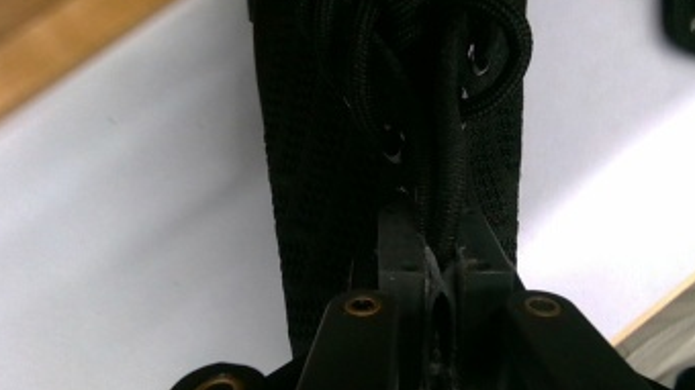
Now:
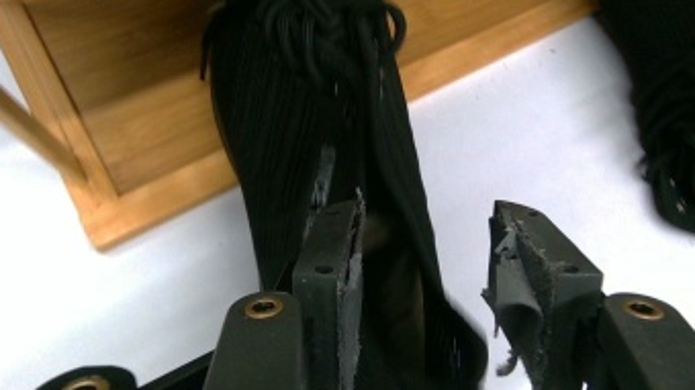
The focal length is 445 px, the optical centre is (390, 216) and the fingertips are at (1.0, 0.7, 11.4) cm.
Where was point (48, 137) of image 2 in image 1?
out of view
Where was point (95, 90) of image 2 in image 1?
out of view
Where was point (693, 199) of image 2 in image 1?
out of view
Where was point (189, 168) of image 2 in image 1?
[43, 19]
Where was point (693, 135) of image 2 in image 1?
out of view
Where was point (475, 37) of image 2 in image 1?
out of view
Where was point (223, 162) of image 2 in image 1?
[87, 8]
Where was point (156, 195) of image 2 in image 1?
[9, 63]
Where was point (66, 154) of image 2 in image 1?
out of view
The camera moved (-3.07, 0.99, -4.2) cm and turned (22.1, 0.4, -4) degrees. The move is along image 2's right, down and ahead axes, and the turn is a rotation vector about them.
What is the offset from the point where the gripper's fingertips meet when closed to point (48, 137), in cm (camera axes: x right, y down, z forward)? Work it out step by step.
Same point in image 1: out of view, so can't triangulate
Estimated depth ≈ 20.2 cm
Right of the camera ≈ -15.7 cm
Down from the camera ≈ -3.6 cm
Offset = (right, down, depth) - fingertips = (-15.7, -3.6, 20.2) - (1.0, 0.7, 11.4) = (-16.7, -4.3, 8.8) cm
Between the fingers? no
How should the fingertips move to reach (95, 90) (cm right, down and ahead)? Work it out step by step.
Same point in image 1: out of view, so can't triangulate
Estimated depth ≈ 25.3 cm
Right of the camera ≈ -17.0 cm
Down from the camera ≈ -7.3 cm
Offset = (right, down, depth) - fingertips = (-17.0, -7.3, 25.3) - (1.0, 0.7, 11.4) = (-18.0, -8.0, 13.9) cm
Between the fingers? no
